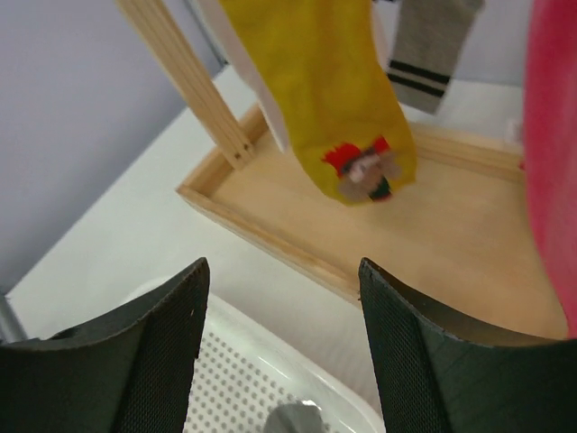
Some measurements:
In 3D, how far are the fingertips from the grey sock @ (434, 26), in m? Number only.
0.273
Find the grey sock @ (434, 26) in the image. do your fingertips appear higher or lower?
Lower
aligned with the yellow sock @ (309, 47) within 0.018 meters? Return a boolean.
False
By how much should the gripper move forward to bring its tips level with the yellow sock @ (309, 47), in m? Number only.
0.112
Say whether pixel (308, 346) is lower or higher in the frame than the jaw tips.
Lower
